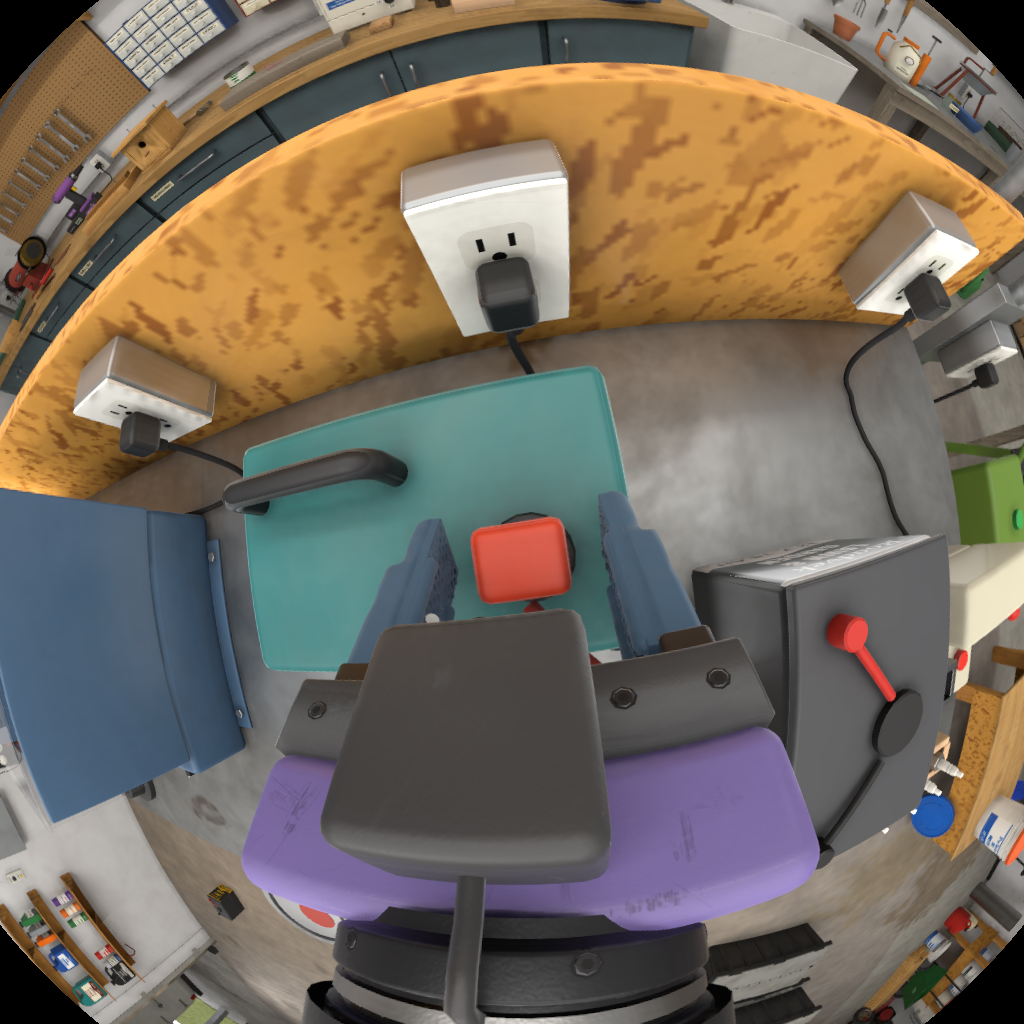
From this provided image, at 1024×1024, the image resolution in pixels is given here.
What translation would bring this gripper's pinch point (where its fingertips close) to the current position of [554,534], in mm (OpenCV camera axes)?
(9, -2, -31)

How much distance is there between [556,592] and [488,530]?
0.030 m

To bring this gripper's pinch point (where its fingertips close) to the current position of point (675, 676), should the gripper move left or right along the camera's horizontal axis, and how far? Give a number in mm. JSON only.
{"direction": "right", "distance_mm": 25}

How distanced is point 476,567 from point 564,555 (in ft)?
0.096

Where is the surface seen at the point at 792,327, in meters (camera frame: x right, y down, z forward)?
(0.286, -0.188, 0.302)

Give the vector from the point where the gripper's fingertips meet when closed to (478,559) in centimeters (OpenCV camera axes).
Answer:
(-1.6, 0.6, -2.9)

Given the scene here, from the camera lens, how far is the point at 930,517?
0.263 meters

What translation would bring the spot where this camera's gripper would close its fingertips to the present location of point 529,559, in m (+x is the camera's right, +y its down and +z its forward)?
(0.001, 0.006, -0.031)

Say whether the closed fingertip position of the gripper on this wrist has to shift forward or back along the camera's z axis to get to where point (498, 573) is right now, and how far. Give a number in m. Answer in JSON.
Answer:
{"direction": "back", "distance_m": 0.030}

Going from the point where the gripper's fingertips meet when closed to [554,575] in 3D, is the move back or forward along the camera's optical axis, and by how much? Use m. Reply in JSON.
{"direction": "back", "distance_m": 0.033}

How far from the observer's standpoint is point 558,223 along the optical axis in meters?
0.147

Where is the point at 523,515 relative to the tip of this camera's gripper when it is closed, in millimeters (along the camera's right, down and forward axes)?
(0, -8, 16)

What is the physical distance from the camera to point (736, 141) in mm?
116

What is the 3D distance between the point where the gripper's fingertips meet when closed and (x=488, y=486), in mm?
36

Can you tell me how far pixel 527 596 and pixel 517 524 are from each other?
2.4cm

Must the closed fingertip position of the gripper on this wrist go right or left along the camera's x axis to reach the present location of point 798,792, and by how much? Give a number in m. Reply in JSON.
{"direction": "right", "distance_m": 0.038}

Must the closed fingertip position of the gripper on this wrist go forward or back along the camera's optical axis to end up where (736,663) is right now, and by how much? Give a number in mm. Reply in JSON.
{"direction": "back", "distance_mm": 97}

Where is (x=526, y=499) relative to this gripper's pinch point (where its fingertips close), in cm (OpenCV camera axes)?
(0.2, -1.5, 2.2)

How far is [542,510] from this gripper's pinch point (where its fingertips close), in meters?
0.025

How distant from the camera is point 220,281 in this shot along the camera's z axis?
167mm
